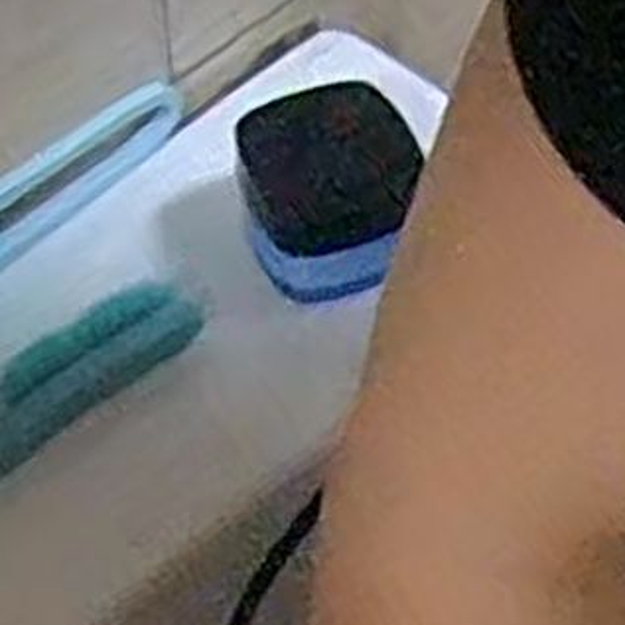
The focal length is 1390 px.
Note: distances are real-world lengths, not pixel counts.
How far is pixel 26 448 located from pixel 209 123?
0.165m

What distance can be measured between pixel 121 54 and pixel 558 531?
0.293 metres

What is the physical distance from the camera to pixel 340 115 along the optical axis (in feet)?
1.675

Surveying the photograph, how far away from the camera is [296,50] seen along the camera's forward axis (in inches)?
23.33

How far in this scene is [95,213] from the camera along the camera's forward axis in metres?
0.541

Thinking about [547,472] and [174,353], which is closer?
[547,472]

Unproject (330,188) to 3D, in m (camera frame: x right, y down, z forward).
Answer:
(0.006, -0.045, 0.498)

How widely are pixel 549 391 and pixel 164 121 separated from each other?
0.295 metres

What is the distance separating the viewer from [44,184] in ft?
1.687

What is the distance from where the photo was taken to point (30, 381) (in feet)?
1.553

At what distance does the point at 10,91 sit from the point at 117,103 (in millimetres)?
47

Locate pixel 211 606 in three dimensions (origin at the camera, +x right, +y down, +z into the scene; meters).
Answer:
(-0.033, 0.095, 0.463)

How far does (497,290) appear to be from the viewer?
30.7cm

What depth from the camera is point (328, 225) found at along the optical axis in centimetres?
49.4

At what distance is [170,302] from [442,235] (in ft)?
0.649

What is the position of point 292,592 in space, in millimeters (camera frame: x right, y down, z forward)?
(-5, 73, 374)

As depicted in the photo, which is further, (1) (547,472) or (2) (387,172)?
(2) (387,172)

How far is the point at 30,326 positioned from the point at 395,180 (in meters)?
0.143

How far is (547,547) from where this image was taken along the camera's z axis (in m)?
0.306

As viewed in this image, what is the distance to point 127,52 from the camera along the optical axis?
1.728 feet
